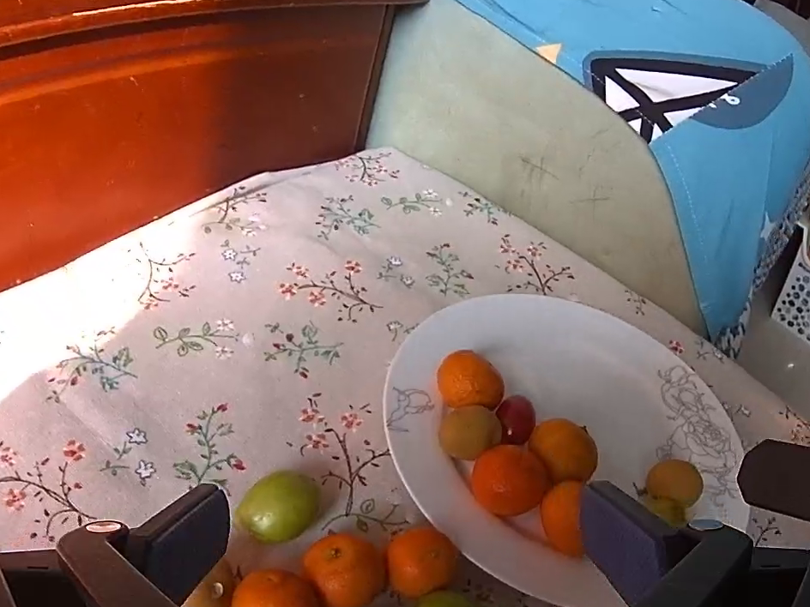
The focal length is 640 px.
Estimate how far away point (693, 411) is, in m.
0.35
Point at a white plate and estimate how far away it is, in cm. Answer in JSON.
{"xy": [583, 366], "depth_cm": 36.4}
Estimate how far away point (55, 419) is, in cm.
26.2
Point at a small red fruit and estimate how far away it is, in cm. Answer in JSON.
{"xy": [516, 417], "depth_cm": 30.1}
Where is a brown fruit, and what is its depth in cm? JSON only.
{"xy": [469, 432], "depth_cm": 28.4}
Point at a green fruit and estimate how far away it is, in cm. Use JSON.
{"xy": [278, 505], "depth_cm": 24.0}
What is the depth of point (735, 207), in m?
0.36
